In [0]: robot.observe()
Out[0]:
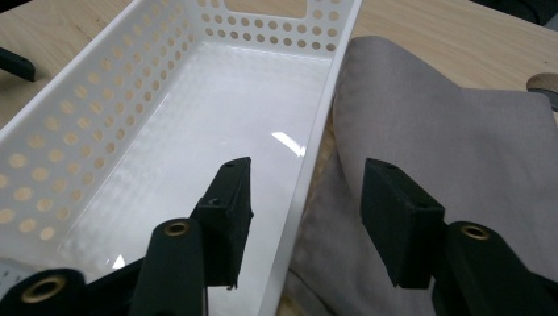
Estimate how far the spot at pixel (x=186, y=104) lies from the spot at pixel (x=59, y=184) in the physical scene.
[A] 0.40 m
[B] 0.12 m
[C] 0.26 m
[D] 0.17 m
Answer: [B] 0.12 m
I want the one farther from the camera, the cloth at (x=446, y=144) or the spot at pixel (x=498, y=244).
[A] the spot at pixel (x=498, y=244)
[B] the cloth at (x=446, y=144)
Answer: [B] the cloth at (x=446, y=144)
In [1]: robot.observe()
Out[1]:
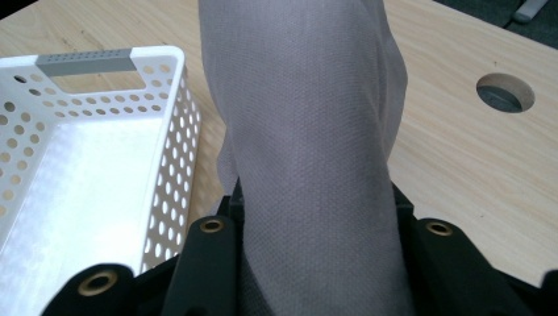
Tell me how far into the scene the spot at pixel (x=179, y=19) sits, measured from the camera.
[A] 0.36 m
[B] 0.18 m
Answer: [A] 0.36 m
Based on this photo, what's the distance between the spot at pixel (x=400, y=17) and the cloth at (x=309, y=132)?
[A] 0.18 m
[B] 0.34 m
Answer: [B] 0.34 m
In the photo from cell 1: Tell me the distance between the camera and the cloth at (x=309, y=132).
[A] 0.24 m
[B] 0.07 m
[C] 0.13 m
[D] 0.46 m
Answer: [B] 0.07 m
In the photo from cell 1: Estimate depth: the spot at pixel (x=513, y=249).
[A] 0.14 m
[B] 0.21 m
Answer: [B] 0.21 m
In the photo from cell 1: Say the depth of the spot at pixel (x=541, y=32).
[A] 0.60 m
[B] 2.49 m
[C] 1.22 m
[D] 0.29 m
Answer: [C] 1.22 m
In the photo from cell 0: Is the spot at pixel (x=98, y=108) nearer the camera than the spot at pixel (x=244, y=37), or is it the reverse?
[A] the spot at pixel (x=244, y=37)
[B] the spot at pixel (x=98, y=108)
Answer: [B] the spot at pixel (x=98, y=108)
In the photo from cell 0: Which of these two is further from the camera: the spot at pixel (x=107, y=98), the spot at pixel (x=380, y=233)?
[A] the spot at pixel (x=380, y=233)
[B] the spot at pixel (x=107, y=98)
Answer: [B] the spot at pixel (x=107, y=98)
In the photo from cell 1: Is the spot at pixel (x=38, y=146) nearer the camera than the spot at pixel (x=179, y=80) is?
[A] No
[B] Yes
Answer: [A] No
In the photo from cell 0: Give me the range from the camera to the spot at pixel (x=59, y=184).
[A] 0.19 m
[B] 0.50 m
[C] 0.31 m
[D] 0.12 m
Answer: [A] 0.19 m
